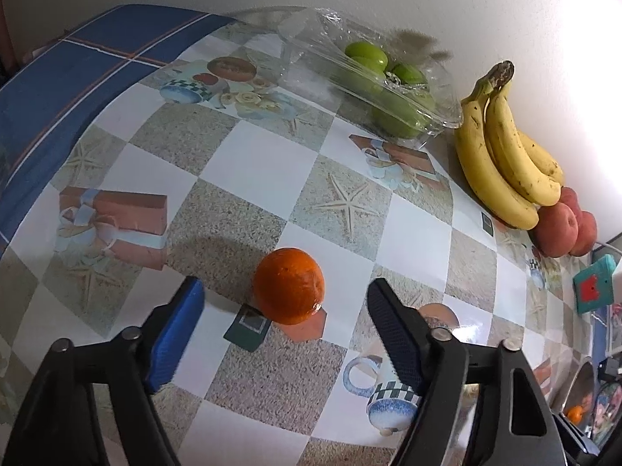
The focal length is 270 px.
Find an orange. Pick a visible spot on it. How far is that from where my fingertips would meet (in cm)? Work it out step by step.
Where the fingertips would meet: at (282, 277), depth ≈ 13.1 cm
Orange: at (289, 281), depth ≈ 12.1 cm
Ahead = object depth − fingertip depth = 12.1 − 13.1 = -1.0 cm
Right of the fingertips ≈ 0.3 cm
Down from the fingertips ≈ -0.1 cm
Straight-line distance = √(ahead² + right² + down²) = √((-1.0)² + 0.3² + (-0.1)²) = 1.0 cm
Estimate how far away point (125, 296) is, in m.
0.132
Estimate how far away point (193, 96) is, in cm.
20.9
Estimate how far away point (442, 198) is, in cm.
21.2
